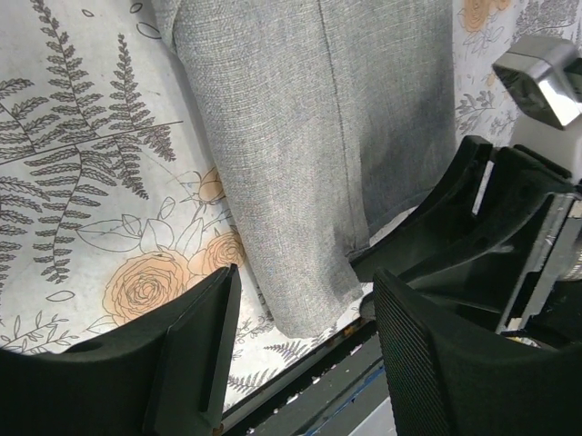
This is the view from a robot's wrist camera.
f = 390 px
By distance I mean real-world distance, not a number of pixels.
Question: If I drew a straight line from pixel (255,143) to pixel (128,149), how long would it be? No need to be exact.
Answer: 2 inches

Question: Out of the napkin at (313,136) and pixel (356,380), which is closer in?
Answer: the napkin at (313,136)

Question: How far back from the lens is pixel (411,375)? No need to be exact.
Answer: 4 inches

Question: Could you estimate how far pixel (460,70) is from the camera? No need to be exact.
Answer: 11 inches

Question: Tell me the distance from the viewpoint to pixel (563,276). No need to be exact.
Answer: 8 inches

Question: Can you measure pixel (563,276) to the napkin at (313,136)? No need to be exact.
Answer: 6 inches

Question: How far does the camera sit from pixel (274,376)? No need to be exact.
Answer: 11 inches

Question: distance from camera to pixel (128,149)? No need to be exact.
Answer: 6 inches

